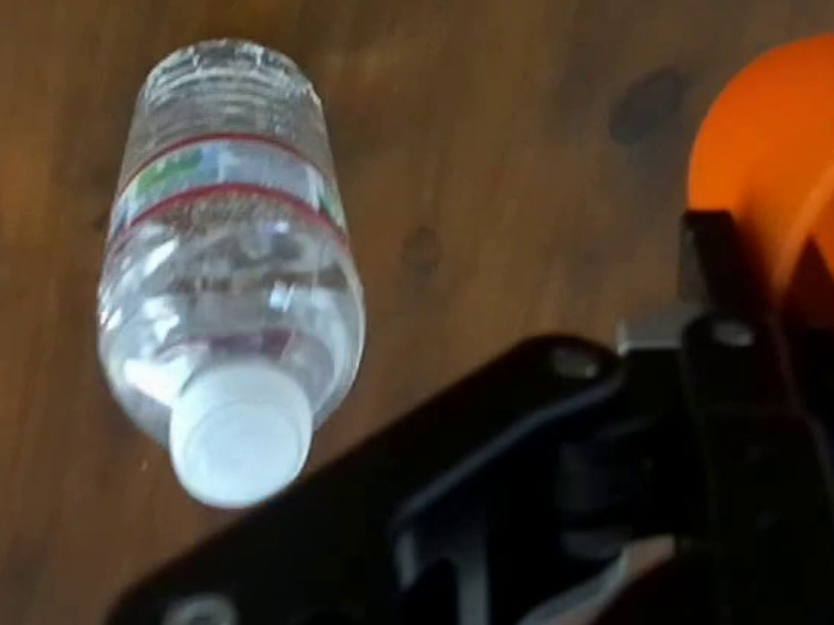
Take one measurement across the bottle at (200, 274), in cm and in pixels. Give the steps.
Physical span ≈ 6.1 cm
Endpoints: (101, 274), (358, 274)
Span in the image = 358 - 101 = 257 px
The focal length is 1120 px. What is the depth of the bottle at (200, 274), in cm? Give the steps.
Depth = focal length * physical span / span in the image = 1120 * 6.1 / 257 = 26.6 cm
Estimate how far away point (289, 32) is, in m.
0.409
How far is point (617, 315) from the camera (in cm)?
50.1
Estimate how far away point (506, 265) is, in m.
0.475
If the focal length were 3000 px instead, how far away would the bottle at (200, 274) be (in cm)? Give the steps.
Depth = focal length * physical span / span in the image = 3000 * 6.1 / 257 = 71.2 cm
